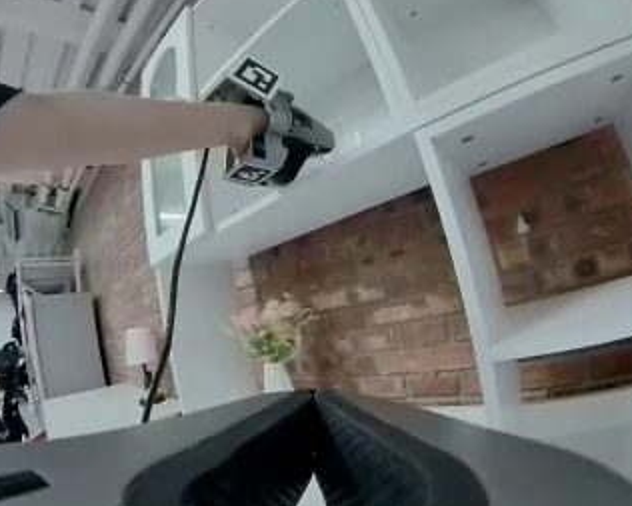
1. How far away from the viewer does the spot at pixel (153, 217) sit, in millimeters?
From where the picture was taken, the spot at pixel (153, 217) is about 724 mm away.
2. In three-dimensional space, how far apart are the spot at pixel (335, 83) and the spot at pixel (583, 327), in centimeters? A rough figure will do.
In the real scene, the spot at pixel (335, 83) and the spot at pixel (583, 327) are separated by 68 cm, point to point.
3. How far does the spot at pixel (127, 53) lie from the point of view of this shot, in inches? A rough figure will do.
From the viewpoint of this photo, the spot at pixel (127, 53) is 51 in away.
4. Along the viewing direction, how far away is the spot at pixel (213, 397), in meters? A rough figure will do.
Along the camera's viewing axis, the spot at pixel (213, 397) is 0.76 m out.
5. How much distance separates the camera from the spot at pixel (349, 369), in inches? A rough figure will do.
From where the picture was taken, the spot at pixel (349, 369) is about 29 in away.
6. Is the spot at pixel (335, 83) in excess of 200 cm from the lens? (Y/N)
N.
